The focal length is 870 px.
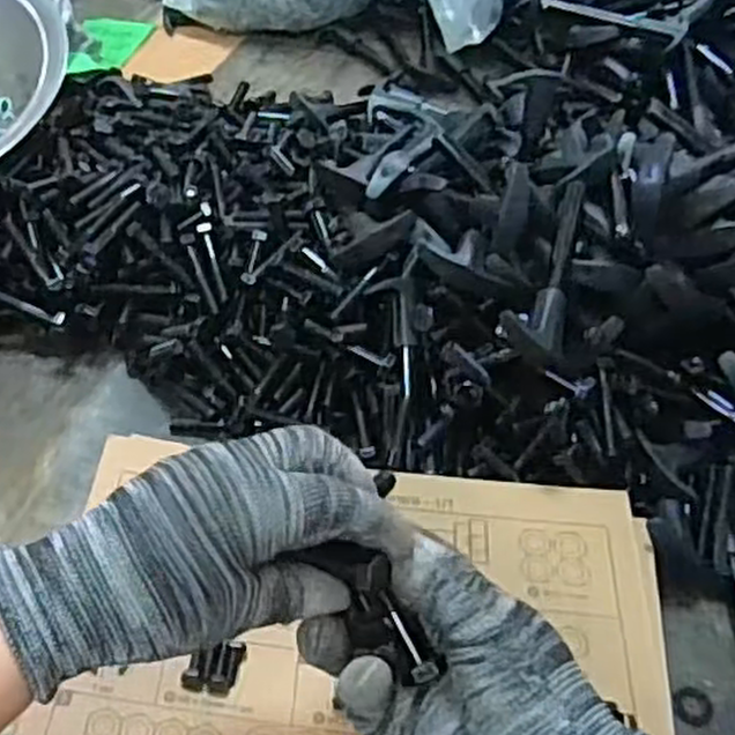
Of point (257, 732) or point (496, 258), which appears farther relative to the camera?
point (496, 258)

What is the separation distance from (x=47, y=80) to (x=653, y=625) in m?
0.54

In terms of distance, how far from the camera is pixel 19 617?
0.25 m

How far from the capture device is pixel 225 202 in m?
0.62

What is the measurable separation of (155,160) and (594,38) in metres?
0.46

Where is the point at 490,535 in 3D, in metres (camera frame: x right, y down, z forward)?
(0.065, 0.094, 0.494)

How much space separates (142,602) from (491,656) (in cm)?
12.1

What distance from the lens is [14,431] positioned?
53.3 cm

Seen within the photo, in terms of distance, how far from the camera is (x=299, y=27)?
0.92m

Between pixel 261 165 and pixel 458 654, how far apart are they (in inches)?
17.59

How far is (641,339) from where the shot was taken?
1.783 ft

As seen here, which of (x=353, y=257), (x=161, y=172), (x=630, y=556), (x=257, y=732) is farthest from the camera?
(x=161, y=172)

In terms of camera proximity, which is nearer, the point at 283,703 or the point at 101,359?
the point at 283,703

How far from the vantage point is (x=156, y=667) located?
414 millimetres

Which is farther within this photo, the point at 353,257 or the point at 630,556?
the point at 353,257

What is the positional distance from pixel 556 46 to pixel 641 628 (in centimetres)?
60.0

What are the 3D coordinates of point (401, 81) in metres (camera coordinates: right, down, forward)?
(0.027, -0.271, 0.854)

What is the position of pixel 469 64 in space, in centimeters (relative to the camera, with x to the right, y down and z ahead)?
(9.4, -29.7, 89.5)

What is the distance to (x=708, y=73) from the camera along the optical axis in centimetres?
83.7

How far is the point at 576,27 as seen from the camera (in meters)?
0.87

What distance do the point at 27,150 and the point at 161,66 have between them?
0.31 meters

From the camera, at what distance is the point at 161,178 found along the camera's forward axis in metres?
0.61

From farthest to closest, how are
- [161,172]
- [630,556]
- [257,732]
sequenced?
[161,172], [630,556], [257,732]
